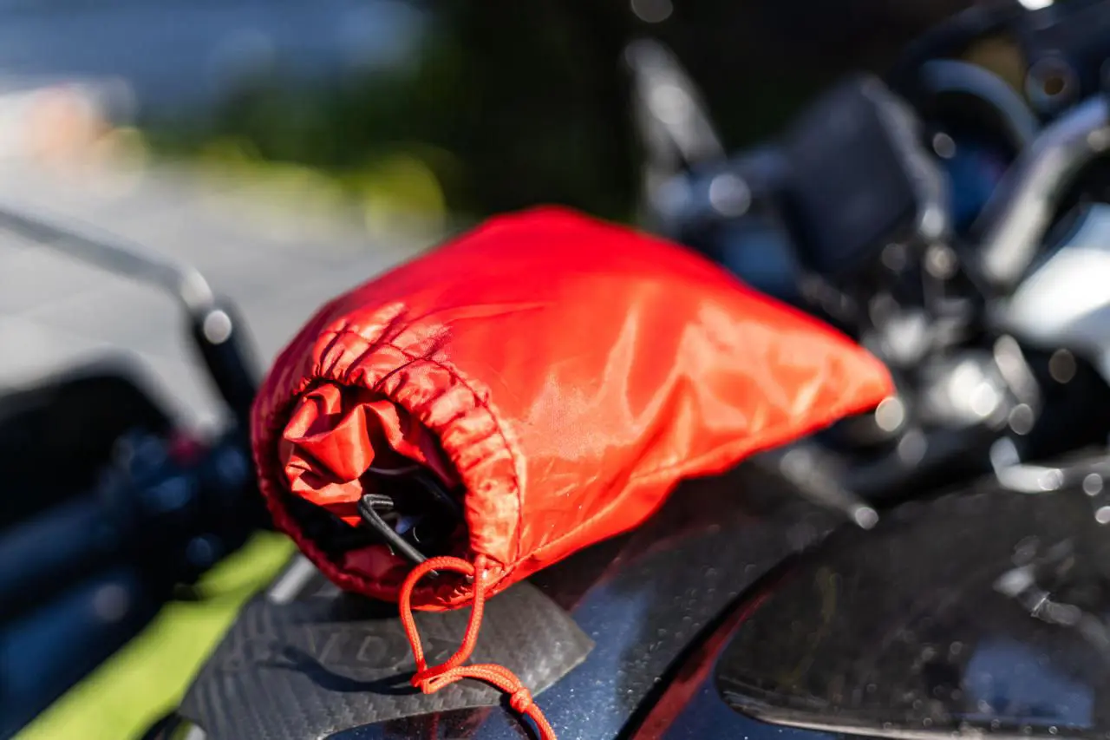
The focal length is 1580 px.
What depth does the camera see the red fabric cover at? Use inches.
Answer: 21.3
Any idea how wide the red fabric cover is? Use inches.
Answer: 4.8
